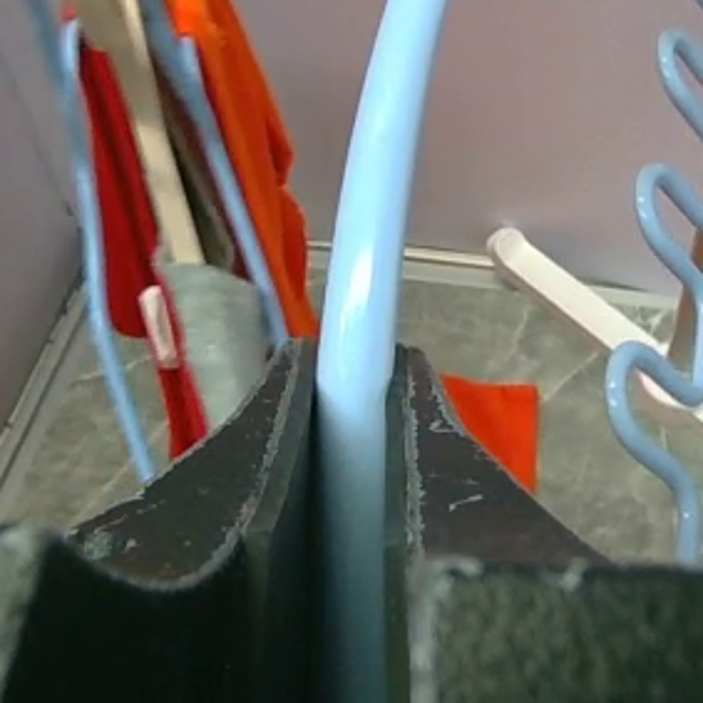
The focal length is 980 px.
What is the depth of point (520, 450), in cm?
69.0
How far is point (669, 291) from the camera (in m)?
0.79
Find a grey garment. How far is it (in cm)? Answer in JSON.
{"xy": [219, 306], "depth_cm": 23.7}
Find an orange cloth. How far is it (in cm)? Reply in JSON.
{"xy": [495, 408], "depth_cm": 70.9}
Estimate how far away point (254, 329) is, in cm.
24.3
